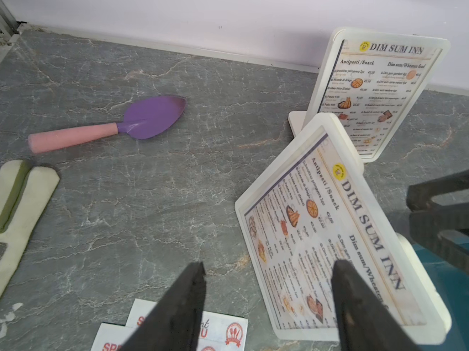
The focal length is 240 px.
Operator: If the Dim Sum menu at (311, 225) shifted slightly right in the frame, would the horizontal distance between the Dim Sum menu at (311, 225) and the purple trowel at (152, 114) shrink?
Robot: no
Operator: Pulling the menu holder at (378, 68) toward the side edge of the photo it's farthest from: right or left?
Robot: left
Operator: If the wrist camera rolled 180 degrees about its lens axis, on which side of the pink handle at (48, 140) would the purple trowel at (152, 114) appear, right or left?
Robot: left
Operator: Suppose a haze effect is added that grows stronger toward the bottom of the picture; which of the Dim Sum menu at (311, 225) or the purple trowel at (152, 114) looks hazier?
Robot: the Dim Sum menu
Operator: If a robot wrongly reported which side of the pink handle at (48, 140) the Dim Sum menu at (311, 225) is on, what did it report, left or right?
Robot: left
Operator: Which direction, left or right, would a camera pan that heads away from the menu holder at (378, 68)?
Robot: left
